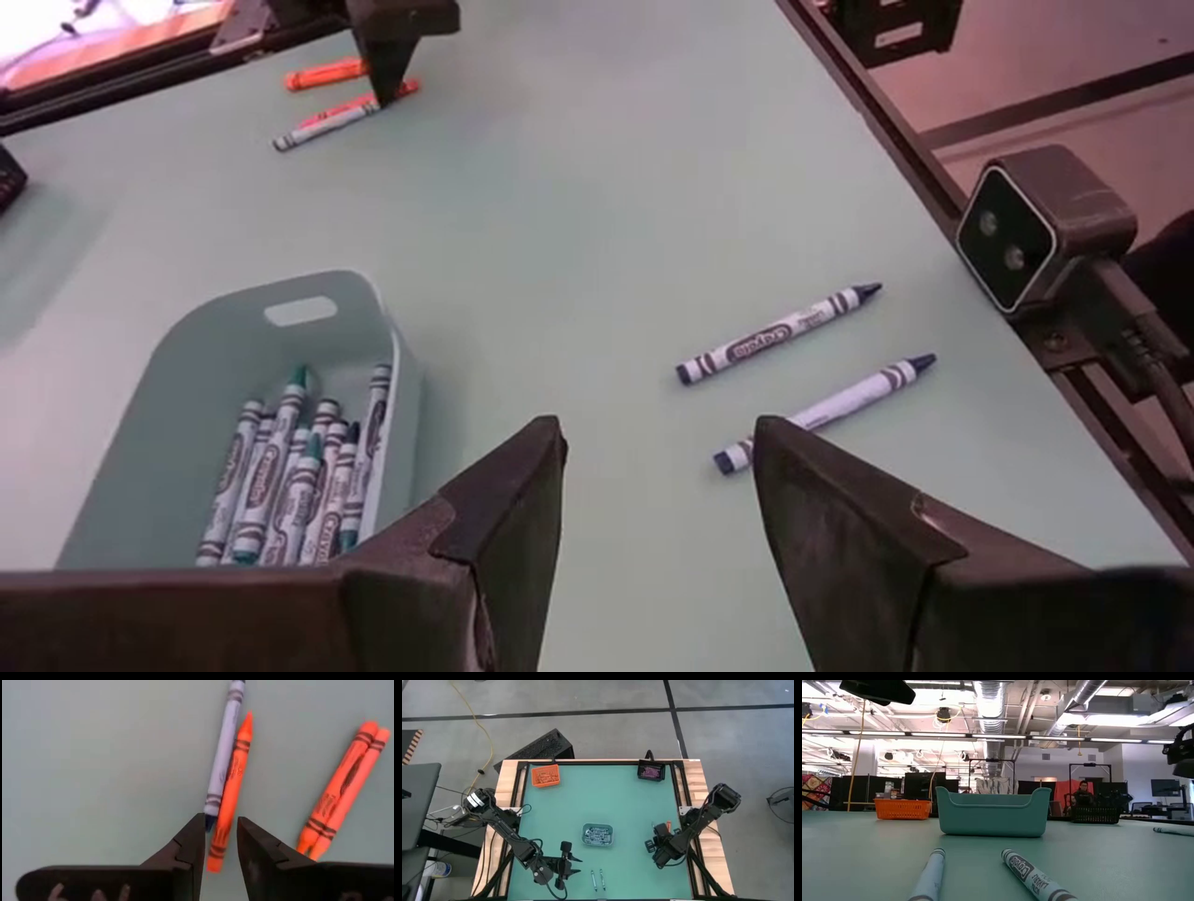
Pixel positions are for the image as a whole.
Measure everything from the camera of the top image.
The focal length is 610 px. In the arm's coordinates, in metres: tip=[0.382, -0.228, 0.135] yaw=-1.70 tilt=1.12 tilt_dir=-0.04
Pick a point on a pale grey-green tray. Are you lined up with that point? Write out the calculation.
Pale grey-green tray: at (130, 439)
Going straight down, the gripper lands at: (703, 650)
Offset right in the image ≈ -0.206 m
Offset up in the image ≈ 0.070 m
Image right, in the arm's axes = (cos(yaw), sin(yaw)) = (cos(-1.70), sin(-1.70)) = (-0.129, -0.992)
Image up, in the arm's axes = (-sin(yaw), cos(yaw)) = (0.992, -0.129)
Move = offset right · image right + offset up · image up = -0.206 · (-0.129, -0.992) + 0.070 · (0.992, -0.129) = (0.096, 0.195) m
Target = tip + move = (0.382, -0.228) + (0.096, 0.195) = (0.478, -0.033) m
Length of the move = √(0.096² + 0.195²) = 0.217 m
Lined up (within 0.02 m)? 0.217 ≥ 0.02, so no
